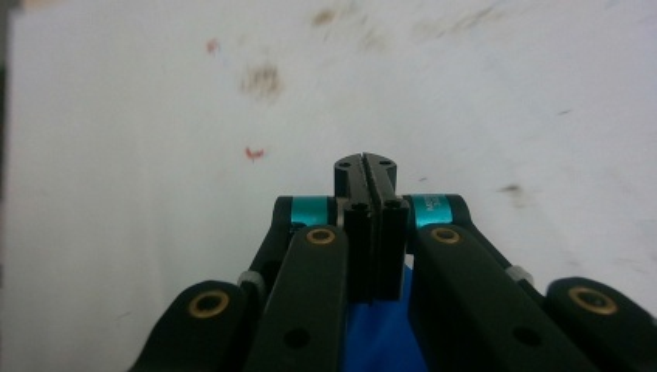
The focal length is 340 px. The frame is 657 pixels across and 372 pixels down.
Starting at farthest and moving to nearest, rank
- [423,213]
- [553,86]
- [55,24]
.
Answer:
1. [55,24]
2. [553,86]
3. [423,213]

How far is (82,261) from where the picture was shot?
0.173m

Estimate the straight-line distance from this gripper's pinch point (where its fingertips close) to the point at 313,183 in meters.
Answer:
0.069

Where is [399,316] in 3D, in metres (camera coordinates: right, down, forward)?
(0.029, 0.054, 0.139)

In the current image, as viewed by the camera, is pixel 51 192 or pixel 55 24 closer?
pixel 51 192

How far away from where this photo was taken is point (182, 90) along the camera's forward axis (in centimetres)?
21.9

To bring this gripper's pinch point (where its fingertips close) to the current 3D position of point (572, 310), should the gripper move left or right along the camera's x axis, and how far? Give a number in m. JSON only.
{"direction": "right", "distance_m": 0.032}

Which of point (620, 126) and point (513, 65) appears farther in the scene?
point (513, 65)

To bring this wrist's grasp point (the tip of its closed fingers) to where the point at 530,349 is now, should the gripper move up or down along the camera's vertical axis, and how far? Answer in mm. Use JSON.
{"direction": "down", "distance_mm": 16}

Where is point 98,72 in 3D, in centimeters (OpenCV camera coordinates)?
(-16.2, -8.0, 23.6)

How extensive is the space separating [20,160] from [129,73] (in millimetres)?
85

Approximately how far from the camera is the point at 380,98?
7.82 inches

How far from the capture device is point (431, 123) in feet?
0.615

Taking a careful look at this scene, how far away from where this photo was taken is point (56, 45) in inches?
9.95

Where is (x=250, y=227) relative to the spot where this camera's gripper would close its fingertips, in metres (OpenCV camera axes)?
(-0.048, 0.015, 0.059)

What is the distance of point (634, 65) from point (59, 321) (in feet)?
1.089

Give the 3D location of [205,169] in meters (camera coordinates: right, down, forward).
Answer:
(-0.069, -0.009, 0.190)

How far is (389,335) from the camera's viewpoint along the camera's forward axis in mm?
139

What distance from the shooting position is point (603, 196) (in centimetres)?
15.9

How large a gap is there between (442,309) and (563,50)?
209mm

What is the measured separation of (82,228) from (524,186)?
232 mm

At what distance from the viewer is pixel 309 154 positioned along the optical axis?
0.187m

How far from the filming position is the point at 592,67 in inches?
7.58

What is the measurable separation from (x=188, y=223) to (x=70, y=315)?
0.224 ft

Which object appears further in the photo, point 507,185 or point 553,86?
point 553,86

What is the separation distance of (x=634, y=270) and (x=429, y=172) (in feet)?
0.312

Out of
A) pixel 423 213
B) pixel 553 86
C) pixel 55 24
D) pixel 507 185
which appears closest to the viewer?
pixel 423 213
